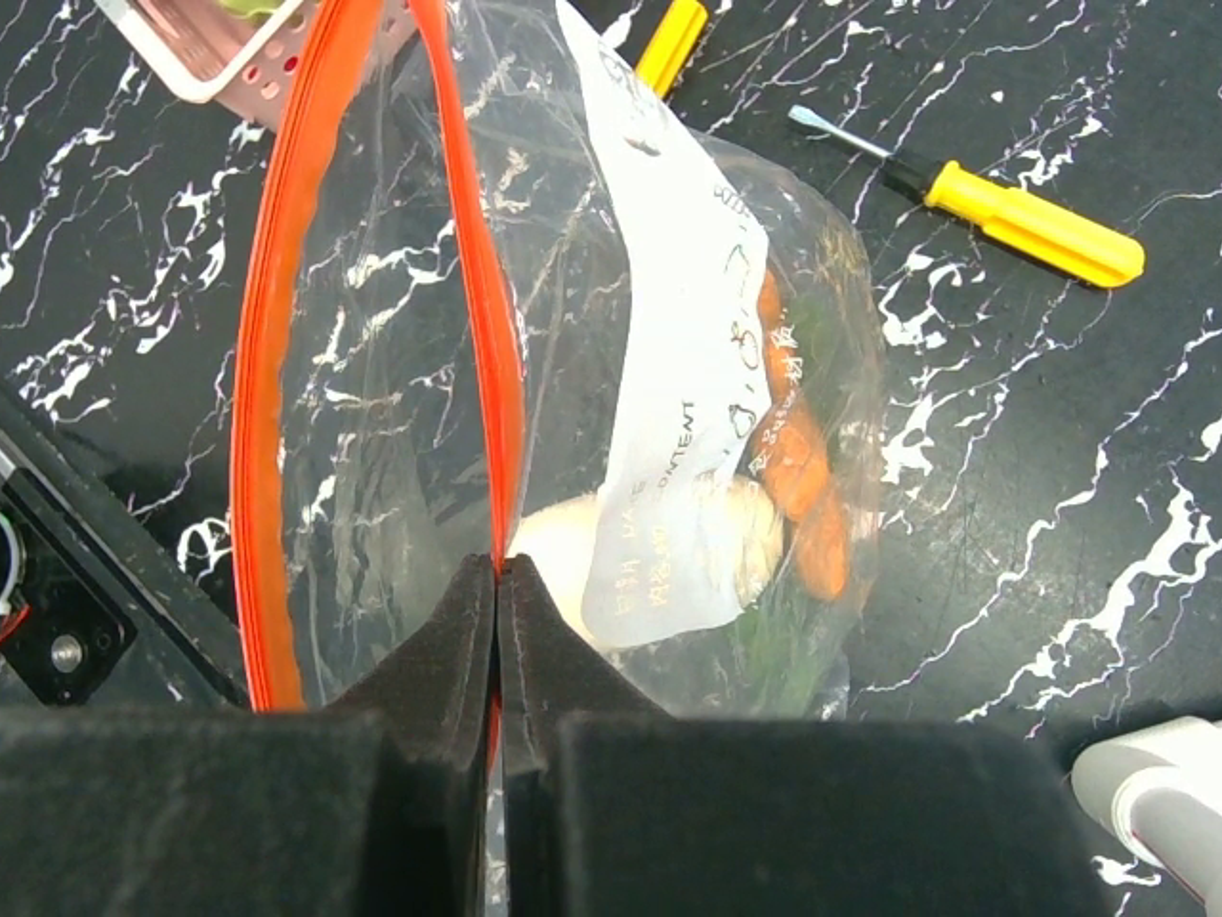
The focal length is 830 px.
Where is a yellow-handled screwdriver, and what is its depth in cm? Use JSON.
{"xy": [1093, 253], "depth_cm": 31.4}
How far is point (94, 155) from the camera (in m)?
0.471
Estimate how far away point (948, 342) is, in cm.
34.1
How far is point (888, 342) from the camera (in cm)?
34.8
